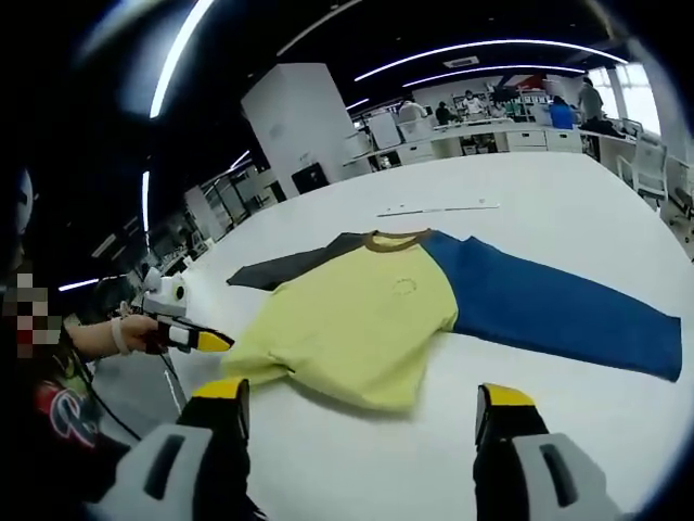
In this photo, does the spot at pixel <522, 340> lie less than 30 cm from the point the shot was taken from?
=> Yes.
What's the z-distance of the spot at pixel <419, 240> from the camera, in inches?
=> 14.9 in.
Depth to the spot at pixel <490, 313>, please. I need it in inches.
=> 8.2 in.
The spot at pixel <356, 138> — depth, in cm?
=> 224.7 cm.
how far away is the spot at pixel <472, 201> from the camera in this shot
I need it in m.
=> 0.444 m.
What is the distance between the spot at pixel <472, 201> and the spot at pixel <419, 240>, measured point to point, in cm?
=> 19.5 cm.
